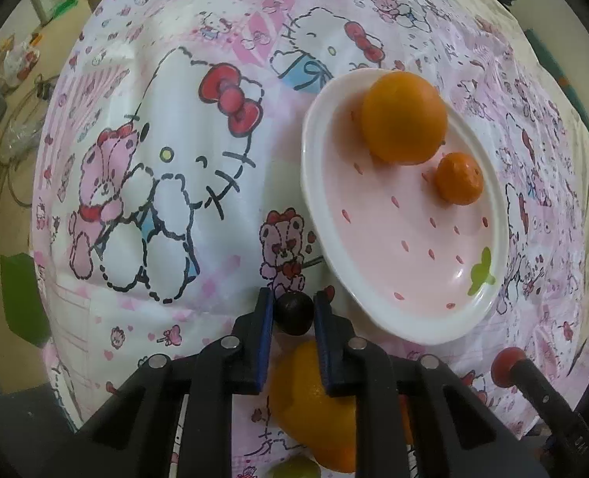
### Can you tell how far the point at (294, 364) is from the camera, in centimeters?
9.8 cm

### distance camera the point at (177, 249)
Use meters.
0.102 m

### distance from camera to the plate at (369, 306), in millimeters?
107 mm

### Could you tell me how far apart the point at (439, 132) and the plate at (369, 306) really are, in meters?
0.110 m

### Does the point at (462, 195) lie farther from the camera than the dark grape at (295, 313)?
yes

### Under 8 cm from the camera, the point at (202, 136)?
no

